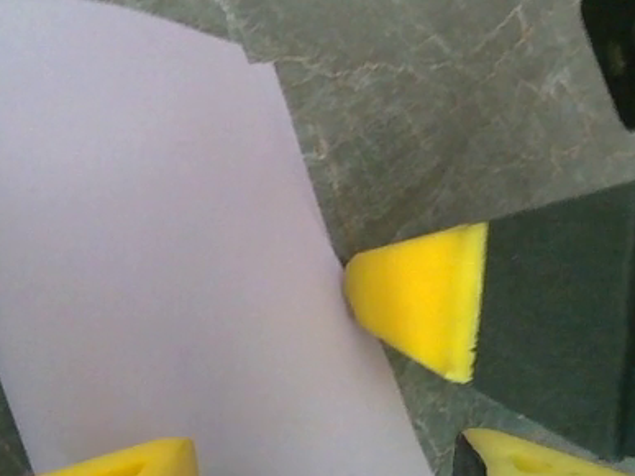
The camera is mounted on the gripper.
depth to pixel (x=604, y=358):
13.1 centimeters
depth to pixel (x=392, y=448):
16.6 centimeters
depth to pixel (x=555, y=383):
13.3 centimeters
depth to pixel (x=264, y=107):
16.5 centimeters
